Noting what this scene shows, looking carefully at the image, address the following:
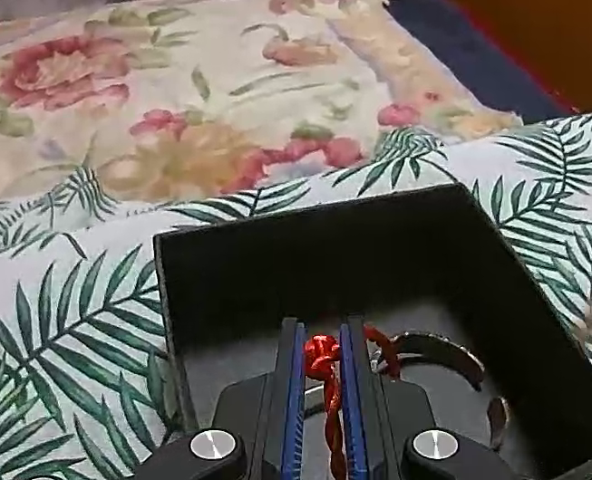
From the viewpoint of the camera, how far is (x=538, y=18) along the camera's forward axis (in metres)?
1.494

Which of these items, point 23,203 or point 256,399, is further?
point 23,203

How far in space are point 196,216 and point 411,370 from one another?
0.435 feet

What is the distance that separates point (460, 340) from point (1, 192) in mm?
681

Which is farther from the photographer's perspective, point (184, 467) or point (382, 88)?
point (382, 88)

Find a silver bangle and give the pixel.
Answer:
(447, 350)

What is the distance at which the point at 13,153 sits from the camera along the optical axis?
30.50 inches

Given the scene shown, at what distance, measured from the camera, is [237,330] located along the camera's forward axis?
0.232m

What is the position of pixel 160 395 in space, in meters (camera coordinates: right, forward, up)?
(-0.054, 0.214, -0.063)

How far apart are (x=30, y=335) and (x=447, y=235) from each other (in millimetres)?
190

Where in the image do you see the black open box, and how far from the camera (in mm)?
(505,271), 203 mm

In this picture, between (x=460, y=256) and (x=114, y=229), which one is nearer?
(x=460, y=256)

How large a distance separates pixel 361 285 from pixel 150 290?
9.6 centimetres

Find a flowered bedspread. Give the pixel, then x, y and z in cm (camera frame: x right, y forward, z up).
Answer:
[142, 88], at (-26.9, 92.2, 26.0)

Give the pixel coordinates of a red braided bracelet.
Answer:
(334, 442)

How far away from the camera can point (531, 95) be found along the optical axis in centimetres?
94.6

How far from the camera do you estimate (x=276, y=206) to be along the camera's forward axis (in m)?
0.289

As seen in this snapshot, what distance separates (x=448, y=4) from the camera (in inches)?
47.56

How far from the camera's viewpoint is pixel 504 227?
289mm

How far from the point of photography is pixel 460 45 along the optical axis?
3.539ft

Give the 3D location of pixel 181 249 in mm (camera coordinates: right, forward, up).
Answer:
(-42, 201, -4)
